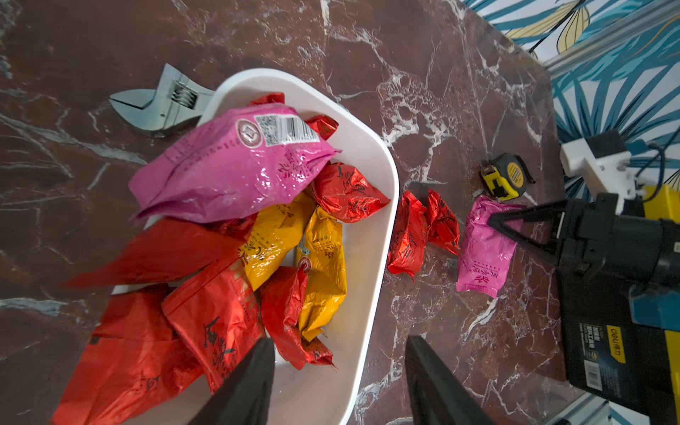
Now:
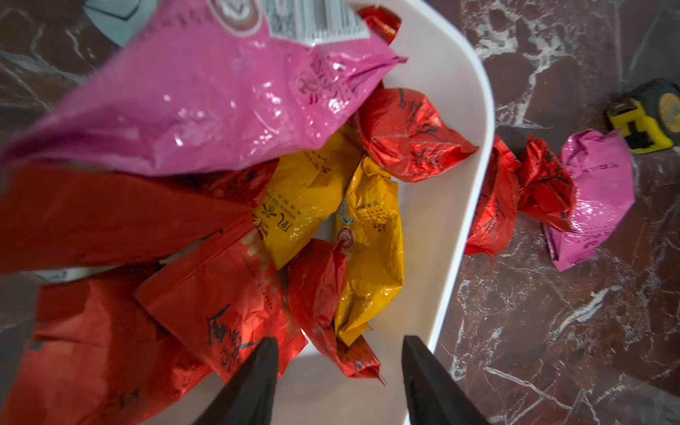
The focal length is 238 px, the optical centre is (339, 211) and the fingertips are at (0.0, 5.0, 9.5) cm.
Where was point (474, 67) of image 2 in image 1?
[384, 152]
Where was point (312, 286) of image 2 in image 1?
[282, 298]
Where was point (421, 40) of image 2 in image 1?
[351, 133]
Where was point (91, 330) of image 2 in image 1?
[131, 330]
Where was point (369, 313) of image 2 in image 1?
[323, 316]
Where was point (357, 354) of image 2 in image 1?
[315, 347]
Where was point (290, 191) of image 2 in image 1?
[265, 231]
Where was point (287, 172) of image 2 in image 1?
[263, 217]
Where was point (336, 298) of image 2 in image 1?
[300, 306]
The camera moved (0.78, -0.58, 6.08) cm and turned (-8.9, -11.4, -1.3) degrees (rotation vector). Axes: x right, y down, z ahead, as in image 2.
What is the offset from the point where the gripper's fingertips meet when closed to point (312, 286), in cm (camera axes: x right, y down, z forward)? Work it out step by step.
Match in image 1: (282, 298)
Lens distortion: small, but non-square pixels can throw off triangulation
Depth by eye ~ 12.2 cm
Right of the camera ~ -1.4 cm
Down from the camera ~ 3.6 cm
Offset = (right, down, depth) - fingertips = (-1.4, 3.6, 12.2) - (0.0, 5.0, 9.5) = (-1.4, -1.4, 2.7) cm
Between the fingers? no
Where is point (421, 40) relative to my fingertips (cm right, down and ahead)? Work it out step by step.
Match in image 1: (351, 133)
Lens distortion: small
With the camera's turn undone = (351, 133) rotated by (8.9, 11.4, 1.3) degrees = (405, 87)
Shift in y = 87 - 40 = 47 px
Pixels from centre = 87 - 211 = -124 px
Depth = (focal length * move down - pixels from centre * move ahead) / shift = (238 * (-0.58) - (-124) * 6.08) / 47 = (-138.04 - (-753.92)) / 47 = 615.88 / 47 = 13.1 cm
Right of the camera ~ 4.5 cm
Down from the camera ~ -8.8 cm
Offset = (right, down, depth) - fingertips = (4.5, -8.8, 13.1) - (0.0, 5.0, 9.5) = (4.5, -13.8, 3.6) cm
Between the fingers? no
